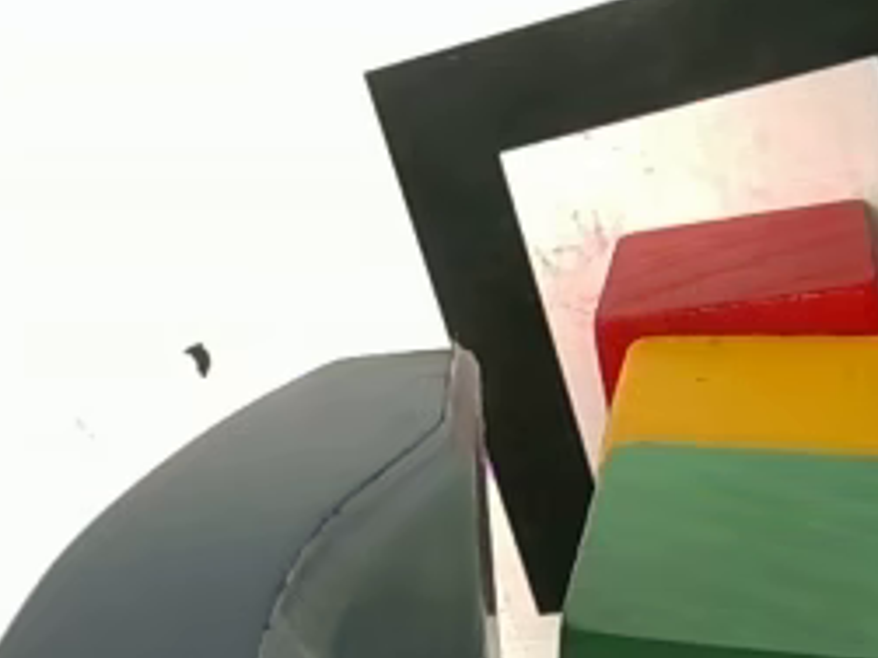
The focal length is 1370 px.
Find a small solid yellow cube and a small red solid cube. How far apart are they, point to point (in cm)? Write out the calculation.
Small solid yellow cube: pixel (739, 393), depth ≈ 17.2 cm
Small red solid cube: pixel (778, 271), depth ≈ 19.7 cm
Gap in the image plane ≈ 2.2 cm
Depth gap = 19.7 - 17.2 = 2.5 cm
Total distance = √(gap in the image plane² + depth gap²) = √(2.2² + 2.5²) = 3.3 cm
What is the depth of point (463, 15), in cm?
21.7
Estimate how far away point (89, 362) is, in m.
0.261
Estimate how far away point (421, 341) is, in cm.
24.5
